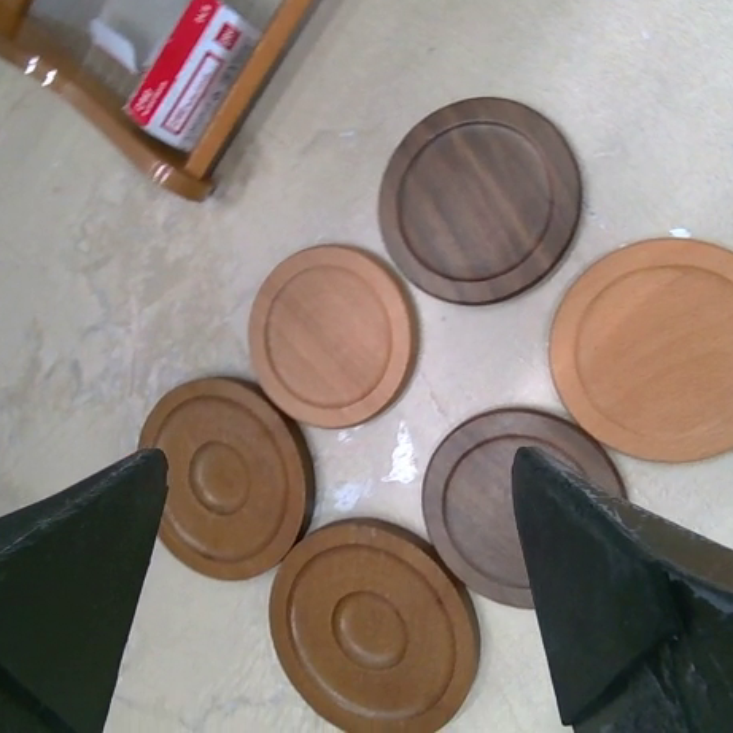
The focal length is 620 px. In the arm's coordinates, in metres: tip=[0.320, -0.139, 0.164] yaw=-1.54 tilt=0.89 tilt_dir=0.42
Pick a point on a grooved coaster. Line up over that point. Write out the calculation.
Grooved coaster: at (242, 479)
Spot straight below the gripper: (486, 403)
Error right in the image: about -0.129 m
Error up in the image: about -0.046 m
Image right, in the arm's axes = (cos(yaw), sin(yaw)) = (cos(-1.54), sin(-1.54)) = (0.031, -1.000)
Image up, in the arm's axes = (-sin(yaw), cos(yaw)) = (1.000, 0.031)
Move = error right * image right + error up * image up = -0.129 * (0.031, -1.000) + (-0.046) * (1.000, 0.031) = (-0.050, 0.128) m
New position = tip + move = (0.320, -0.139) + (-0.050, 0.128) = (0.270, -0.011) m
Length of the move = sqrt((-0.050)^2 + 0.128^2) = 0.137 m
Lined up to begin with (within 0.02 m)? 0.137 >= 0.02, so no
